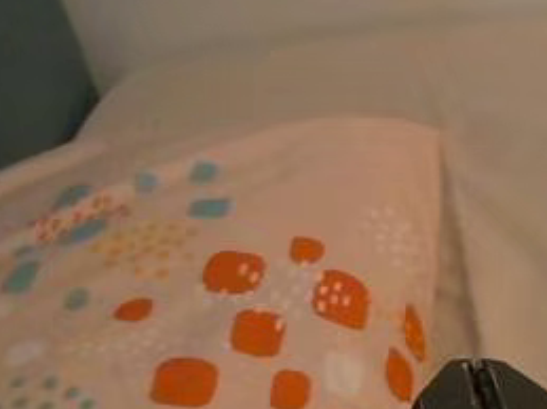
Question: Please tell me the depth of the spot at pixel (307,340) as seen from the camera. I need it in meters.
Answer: It's roughly 0.419 m from the lens.

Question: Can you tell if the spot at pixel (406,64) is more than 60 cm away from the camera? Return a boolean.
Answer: True

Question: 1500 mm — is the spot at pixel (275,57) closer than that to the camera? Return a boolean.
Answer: True

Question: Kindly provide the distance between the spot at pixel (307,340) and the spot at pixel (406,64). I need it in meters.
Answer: I get 0.528 m.

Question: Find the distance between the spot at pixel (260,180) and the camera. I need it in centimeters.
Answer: It's about 55.1 cm away.

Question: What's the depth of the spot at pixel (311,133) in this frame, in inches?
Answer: That's 24.0 in.

